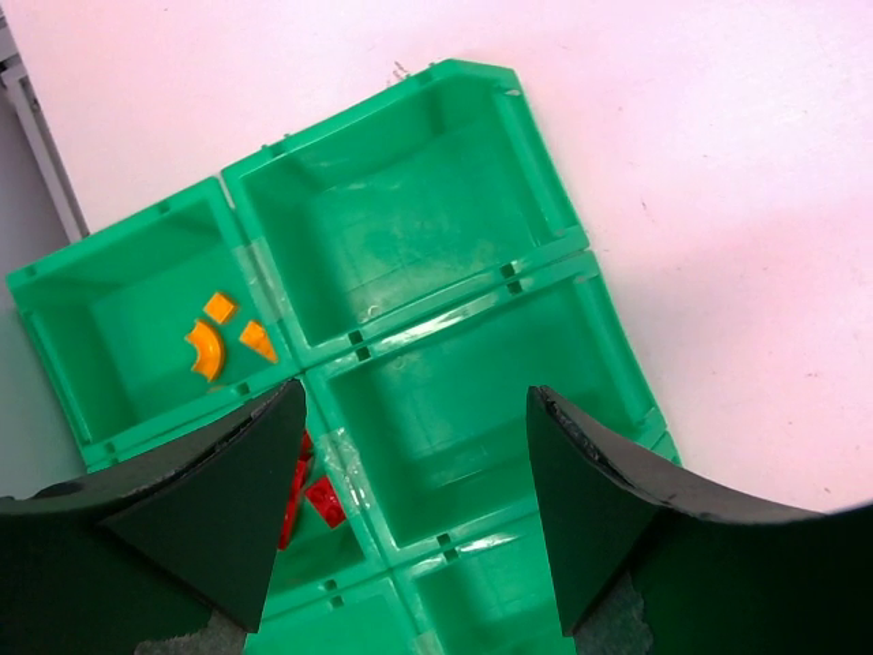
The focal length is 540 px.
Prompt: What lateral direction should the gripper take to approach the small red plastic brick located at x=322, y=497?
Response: left

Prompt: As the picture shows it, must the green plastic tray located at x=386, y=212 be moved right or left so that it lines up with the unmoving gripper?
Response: right

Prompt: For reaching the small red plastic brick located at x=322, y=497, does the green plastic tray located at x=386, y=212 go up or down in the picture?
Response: down

